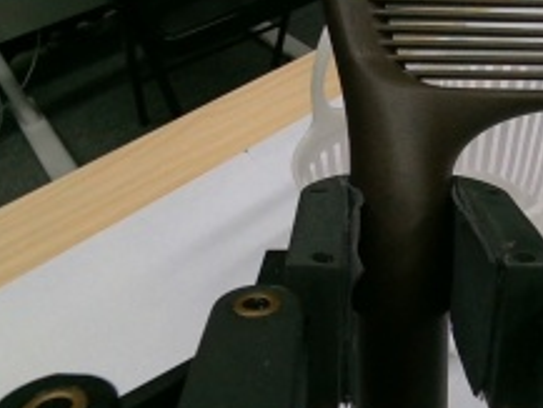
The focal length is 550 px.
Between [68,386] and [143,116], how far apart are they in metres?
1.570

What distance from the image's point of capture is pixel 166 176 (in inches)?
15.89

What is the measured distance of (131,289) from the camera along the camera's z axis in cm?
30.7

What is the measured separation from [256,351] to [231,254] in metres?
0.246

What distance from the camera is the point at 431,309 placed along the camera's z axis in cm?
9.6

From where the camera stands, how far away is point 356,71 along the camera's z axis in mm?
99

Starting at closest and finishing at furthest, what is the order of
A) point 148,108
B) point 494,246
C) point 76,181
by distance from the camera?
point 494,246 → point 76,181 → point 148,108

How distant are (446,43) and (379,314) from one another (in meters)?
0.052

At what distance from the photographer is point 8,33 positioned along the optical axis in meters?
1.517

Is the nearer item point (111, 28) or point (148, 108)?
point (148, 108)

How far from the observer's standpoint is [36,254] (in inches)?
14.55

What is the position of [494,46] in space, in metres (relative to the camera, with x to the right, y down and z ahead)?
(0.042, -0.030, 0.098)

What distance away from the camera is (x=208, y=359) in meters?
0.065

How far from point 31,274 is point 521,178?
27.7 cm

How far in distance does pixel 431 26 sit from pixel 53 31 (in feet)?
6.741

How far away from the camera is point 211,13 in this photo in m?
1.060

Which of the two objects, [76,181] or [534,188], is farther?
[76,181]

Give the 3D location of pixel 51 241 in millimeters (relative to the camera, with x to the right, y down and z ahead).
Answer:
(-139, 25, 376)

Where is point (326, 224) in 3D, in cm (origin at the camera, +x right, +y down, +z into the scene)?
(0.9, 0.3, 8.9)

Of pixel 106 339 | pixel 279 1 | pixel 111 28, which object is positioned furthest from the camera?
pixel 111 28

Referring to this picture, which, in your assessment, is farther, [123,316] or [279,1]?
[279,1]

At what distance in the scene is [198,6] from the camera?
1.089 metres
